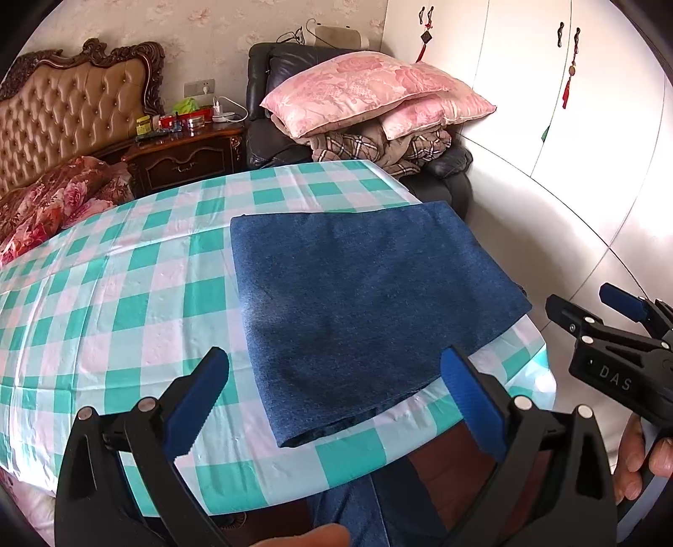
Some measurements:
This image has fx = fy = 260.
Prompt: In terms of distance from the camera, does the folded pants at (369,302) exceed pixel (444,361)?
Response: yes

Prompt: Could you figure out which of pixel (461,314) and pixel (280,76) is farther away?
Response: pixel (280,76)

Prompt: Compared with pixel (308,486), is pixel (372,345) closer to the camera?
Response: no

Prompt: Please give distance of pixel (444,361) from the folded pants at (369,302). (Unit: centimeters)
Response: 16.3

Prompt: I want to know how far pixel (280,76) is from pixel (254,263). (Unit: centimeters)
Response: 111.3

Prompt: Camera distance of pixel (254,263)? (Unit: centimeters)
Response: 29.1

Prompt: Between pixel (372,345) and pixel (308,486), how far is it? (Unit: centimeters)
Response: 14.4

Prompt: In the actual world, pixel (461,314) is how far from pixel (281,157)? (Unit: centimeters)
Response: 66.6

